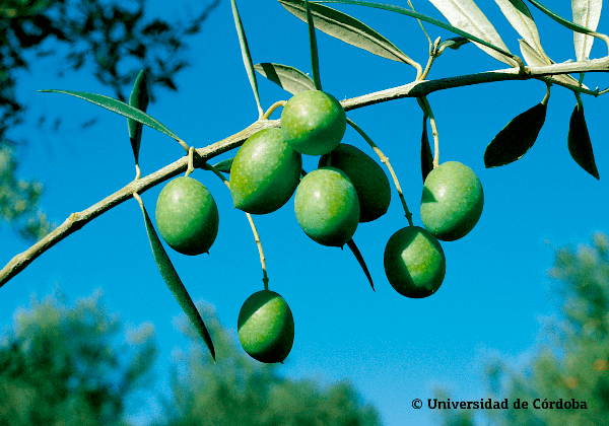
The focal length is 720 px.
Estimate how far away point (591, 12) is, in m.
0.236
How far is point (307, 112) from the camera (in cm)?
17.4
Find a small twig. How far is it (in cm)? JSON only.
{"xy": [388, 166], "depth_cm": 20.0}
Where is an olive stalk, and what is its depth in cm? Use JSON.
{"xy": [251, 224], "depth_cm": 21.1}
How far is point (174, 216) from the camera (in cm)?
19.1
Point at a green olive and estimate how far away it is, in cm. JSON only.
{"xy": [264, 172], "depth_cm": 17.8}
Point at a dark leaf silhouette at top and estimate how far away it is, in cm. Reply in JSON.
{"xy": [581, 142], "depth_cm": 24.4}
